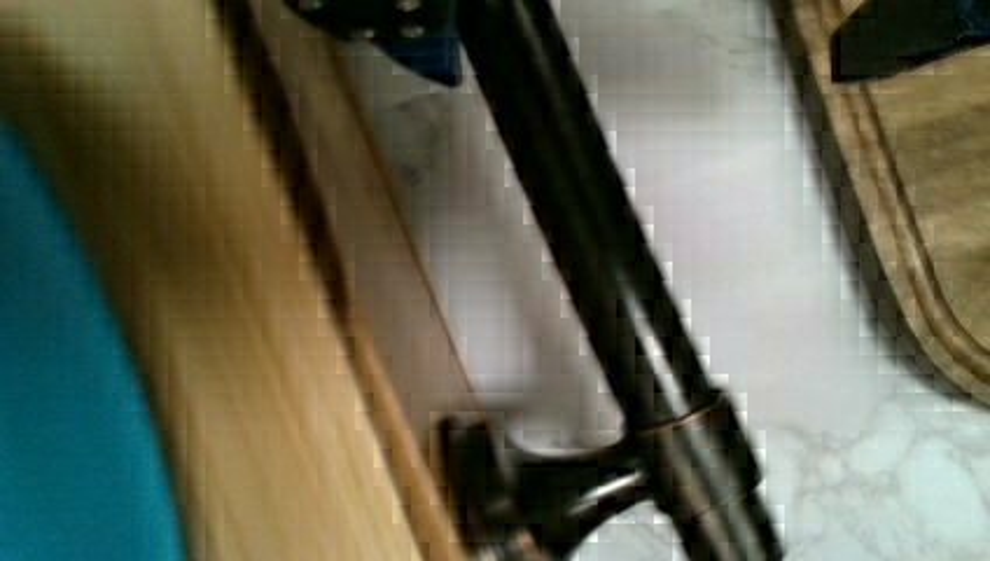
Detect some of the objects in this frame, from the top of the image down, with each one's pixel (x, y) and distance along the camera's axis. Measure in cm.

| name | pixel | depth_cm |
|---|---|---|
| light wooden board | [141, 122] | 11.0 |
| wooden cutting board | [907, 157] | 22.1 |
| black metal faucet | [682, 449] | 14.6 |
| blue plastic object | [82, 475] | 9.6 |

